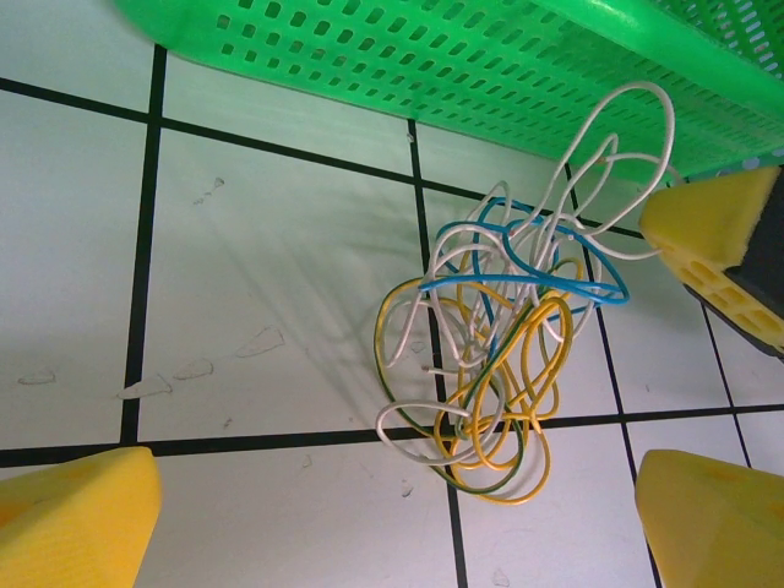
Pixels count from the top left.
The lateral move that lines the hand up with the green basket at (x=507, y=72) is 3.8 cm right.
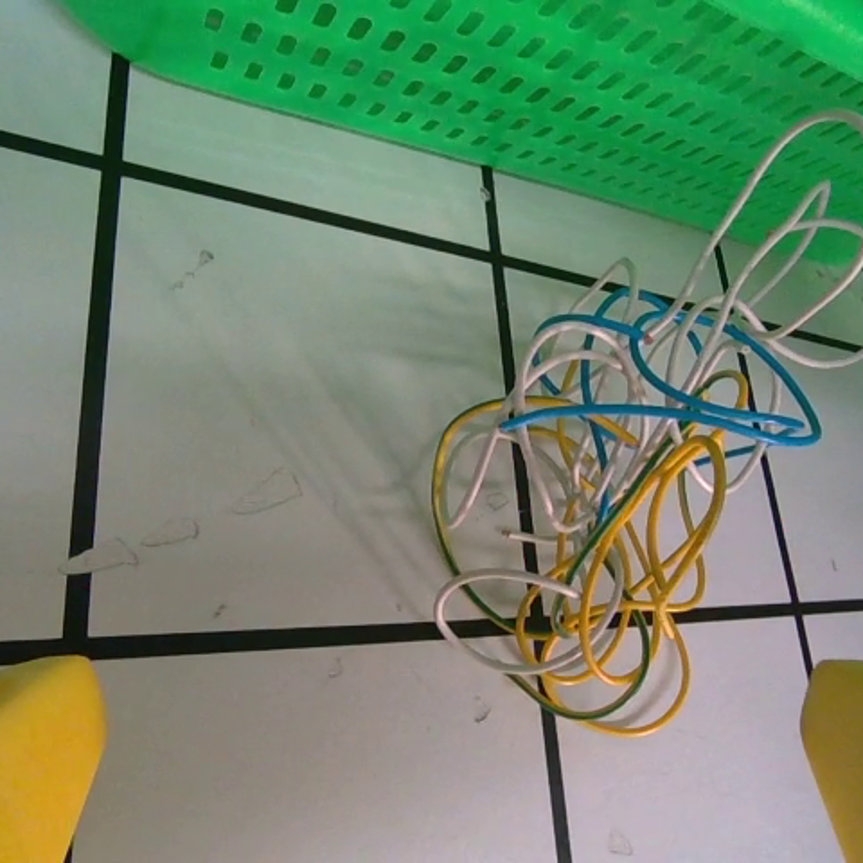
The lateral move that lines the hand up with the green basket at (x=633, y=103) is 4.2 cm right.
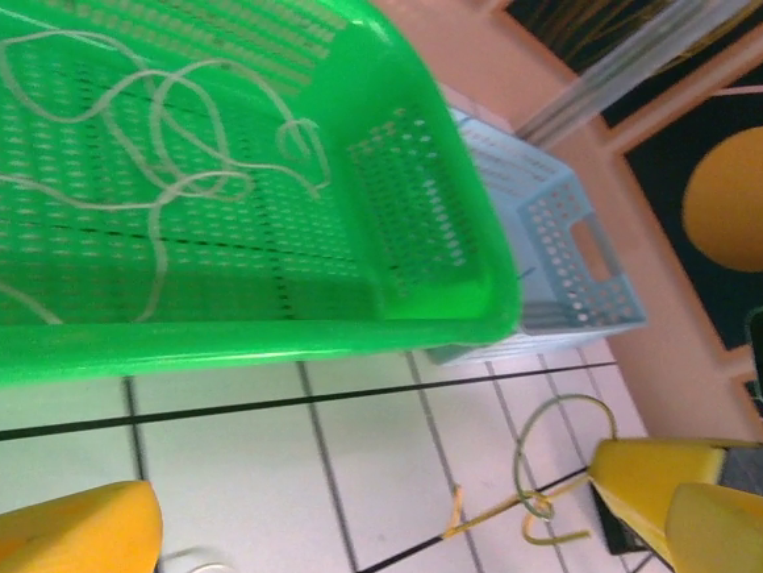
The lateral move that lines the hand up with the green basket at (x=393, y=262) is 1.1 cm left.
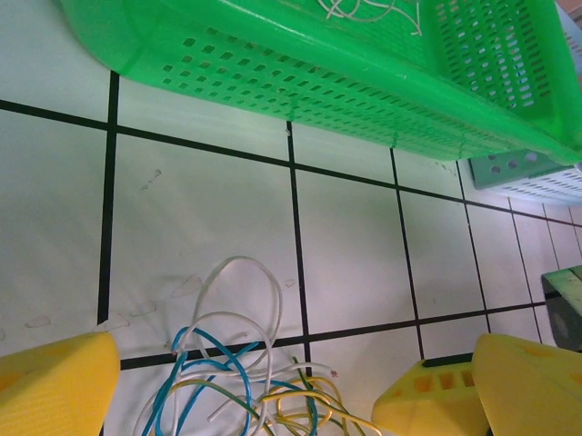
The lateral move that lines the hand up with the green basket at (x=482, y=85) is 17.0 cm right.
